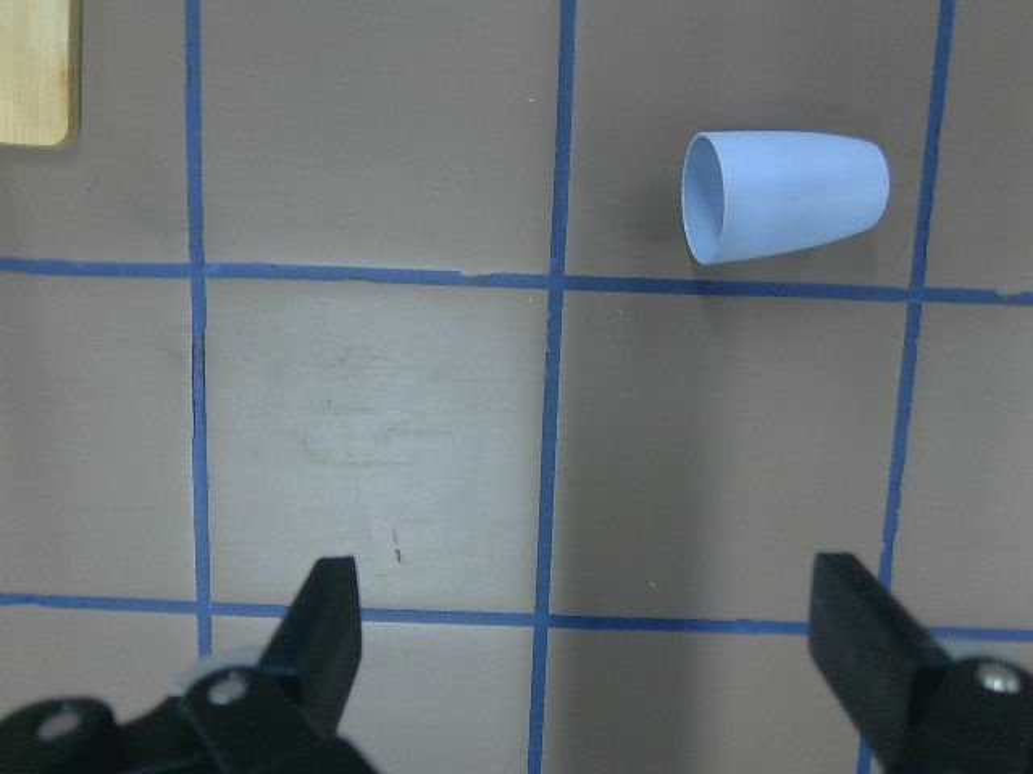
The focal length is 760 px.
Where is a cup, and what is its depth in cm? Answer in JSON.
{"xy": [762, 192], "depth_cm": 41.7}
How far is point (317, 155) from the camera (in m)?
0.486
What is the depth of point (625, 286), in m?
0.498
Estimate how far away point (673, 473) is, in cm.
51.7
